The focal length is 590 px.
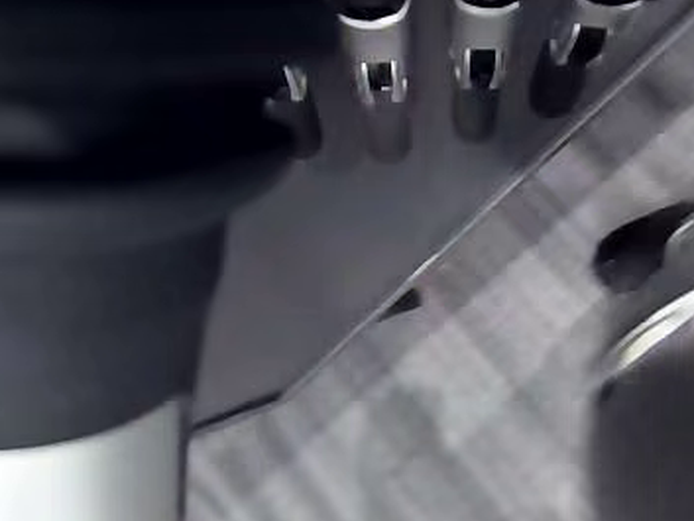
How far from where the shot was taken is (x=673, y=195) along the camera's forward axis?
1.950 feet

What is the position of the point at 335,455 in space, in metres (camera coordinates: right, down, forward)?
(-0.014, 0.255, 0.784)

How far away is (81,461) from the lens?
0.339 feet

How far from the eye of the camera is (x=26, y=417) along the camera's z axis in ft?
0.327

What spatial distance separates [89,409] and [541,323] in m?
0.630

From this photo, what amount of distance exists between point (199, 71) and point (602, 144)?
0.657m

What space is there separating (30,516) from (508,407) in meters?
0.628

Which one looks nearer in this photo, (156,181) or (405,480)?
(156,181)

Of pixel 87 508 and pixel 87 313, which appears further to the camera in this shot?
pixel 87 508

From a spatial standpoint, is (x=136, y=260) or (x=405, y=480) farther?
(x=405, y=480)

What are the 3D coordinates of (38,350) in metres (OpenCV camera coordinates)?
(-0.034, 0.010, 0.069)

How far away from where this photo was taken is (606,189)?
0.627m

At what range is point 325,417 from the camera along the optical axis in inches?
31.21

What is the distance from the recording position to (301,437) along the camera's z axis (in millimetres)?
809

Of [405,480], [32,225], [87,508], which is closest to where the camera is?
[32,225]

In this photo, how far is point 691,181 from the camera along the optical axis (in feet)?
1.925

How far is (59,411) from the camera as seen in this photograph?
0.098 meters

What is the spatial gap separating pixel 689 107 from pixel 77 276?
0.671 metres

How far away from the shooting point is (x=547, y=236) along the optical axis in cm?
65.8

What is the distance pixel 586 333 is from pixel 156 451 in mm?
621

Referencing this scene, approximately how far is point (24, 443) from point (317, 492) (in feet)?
2.443

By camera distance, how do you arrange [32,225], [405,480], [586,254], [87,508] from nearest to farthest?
[32,225]
[87,508]
[586,254]
[405,480]

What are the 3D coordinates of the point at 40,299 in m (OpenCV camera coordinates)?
(-0.031, 0.004, 0.064)
